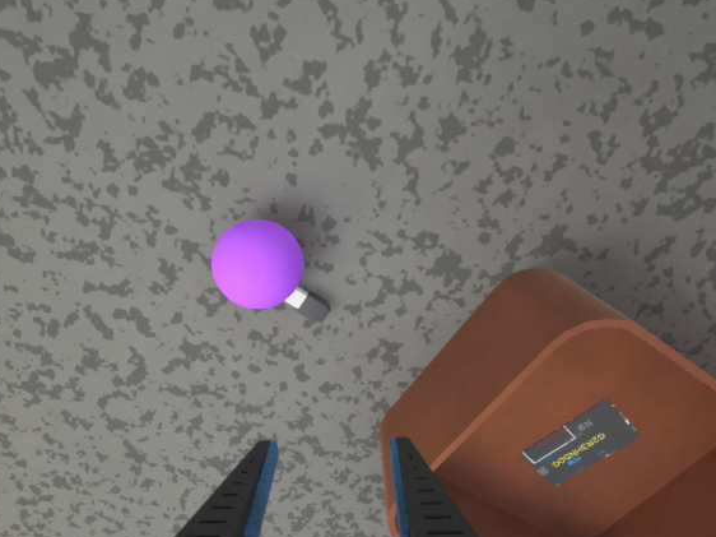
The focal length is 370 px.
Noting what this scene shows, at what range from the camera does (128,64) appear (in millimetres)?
222

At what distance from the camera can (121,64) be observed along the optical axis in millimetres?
222

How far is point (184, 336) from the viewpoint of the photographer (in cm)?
28.2

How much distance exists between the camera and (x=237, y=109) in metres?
0.23

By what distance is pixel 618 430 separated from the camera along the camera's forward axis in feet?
1.02

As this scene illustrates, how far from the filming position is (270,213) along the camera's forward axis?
252mm

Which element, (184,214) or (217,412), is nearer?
(184,214)

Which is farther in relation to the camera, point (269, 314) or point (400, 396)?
point (400, 396)

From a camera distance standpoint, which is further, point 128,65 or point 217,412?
point 217,412

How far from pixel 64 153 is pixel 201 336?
152 mm

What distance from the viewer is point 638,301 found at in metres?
0.28

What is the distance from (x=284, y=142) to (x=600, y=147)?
0.20m

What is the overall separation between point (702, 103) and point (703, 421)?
0.25 meters

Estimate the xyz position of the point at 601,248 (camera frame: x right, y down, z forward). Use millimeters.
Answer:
(170, -14, 263)

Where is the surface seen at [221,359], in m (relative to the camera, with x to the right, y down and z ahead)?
(-0.110, 0.073, 0.289)

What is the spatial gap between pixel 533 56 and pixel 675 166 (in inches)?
4.70

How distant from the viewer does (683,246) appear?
0.26 metres
